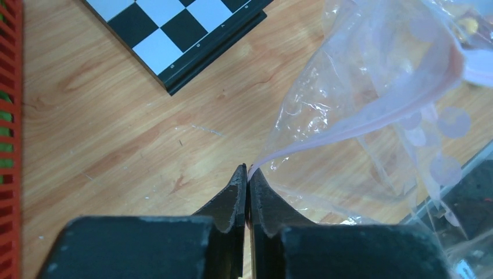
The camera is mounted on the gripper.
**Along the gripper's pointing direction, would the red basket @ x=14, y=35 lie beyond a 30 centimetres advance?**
Nope

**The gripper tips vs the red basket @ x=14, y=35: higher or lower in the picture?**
Lower

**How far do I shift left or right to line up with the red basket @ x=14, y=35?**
Left by 234 millimetres

